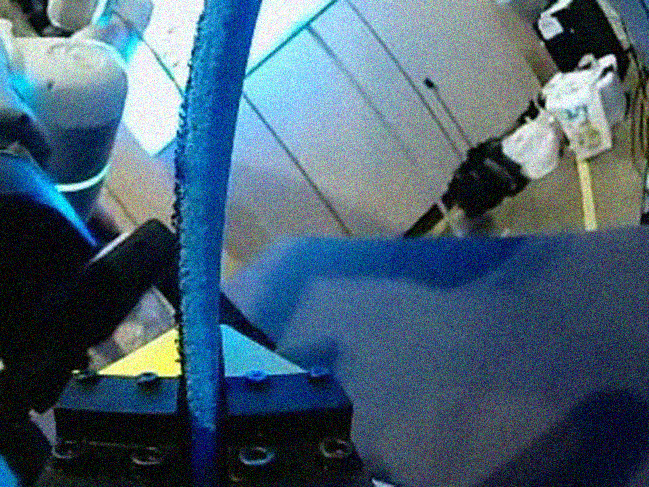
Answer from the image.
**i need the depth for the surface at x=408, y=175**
2.34 meters

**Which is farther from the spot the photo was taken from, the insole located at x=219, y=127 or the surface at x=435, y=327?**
The surface at x=435, y=327

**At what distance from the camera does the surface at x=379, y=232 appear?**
2.37 meters

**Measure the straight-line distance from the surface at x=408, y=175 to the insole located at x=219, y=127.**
2.35 meters

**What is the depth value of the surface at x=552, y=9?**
1.87 meters

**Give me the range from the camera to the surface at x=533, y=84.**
2.47 meters

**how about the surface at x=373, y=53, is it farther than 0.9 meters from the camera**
Yes

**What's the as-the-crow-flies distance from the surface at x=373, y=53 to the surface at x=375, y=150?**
0.53 meters

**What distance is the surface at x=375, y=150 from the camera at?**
2.28 meters

